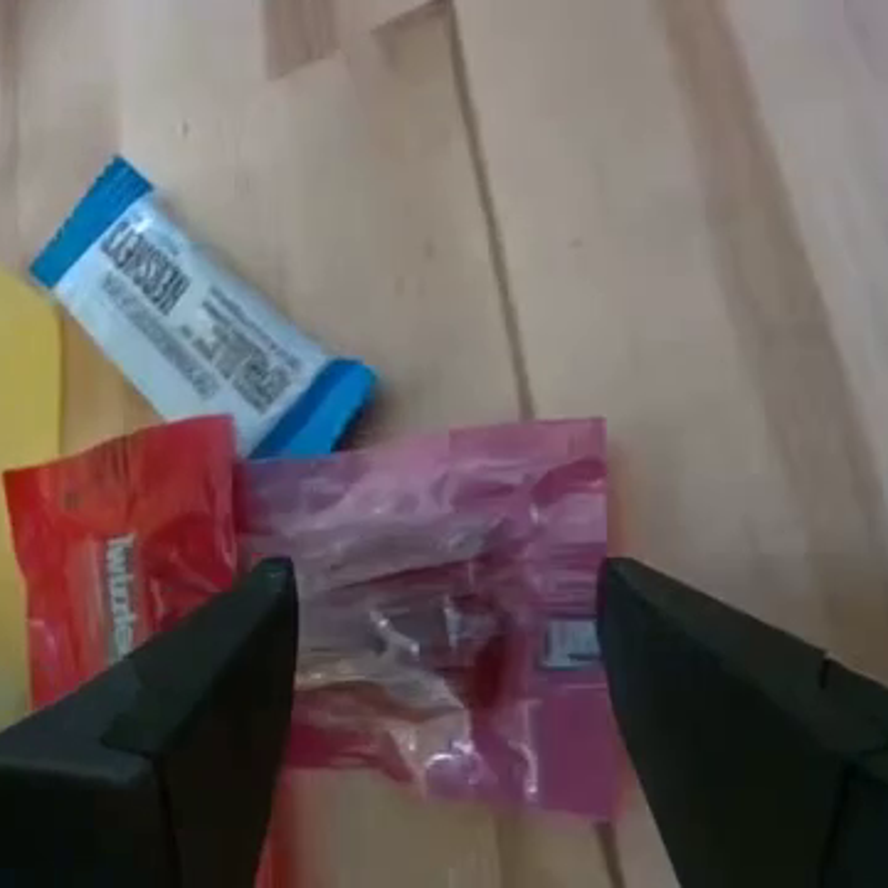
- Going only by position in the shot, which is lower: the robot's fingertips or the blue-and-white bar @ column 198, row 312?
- the robot's fingertips
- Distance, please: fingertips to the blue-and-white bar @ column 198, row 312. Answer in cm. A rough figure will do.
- 8 cm
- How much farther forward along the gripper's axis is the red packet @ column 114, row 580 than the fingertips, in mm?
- 26 mm
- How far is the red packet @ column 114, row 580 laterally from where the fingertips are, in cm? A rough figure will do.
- 6 cm left
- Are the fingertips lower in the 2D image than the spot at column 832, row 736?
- no
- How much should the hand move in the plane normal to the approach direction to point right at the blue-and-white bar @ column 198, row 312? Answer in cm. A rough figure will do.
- 4 cm left / 3 cm up
